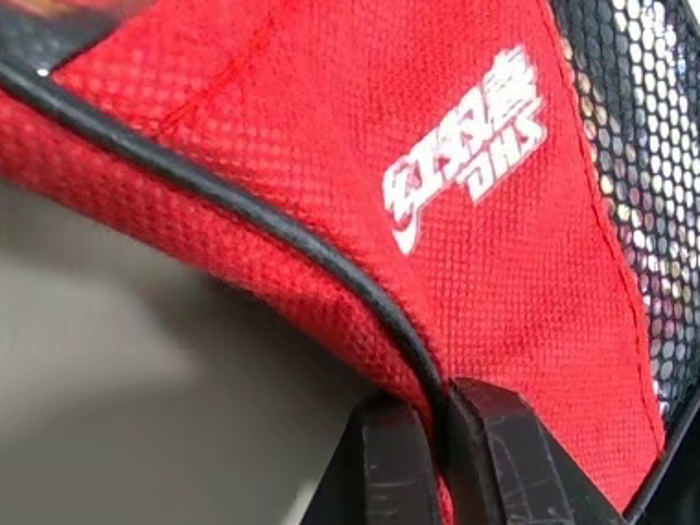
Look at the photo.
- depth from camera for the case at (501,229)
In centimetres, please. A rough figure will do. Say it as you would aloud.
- Twelve centimetres
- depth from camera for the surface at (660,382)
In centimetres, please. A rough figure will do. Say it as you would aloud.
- Sixteen centimetres
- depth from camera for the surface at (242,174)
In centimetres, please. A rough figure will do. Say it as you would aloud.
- Seven centimetres
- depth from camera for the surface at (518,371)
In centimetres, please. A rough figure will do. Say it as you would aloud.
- Twelve centimetres
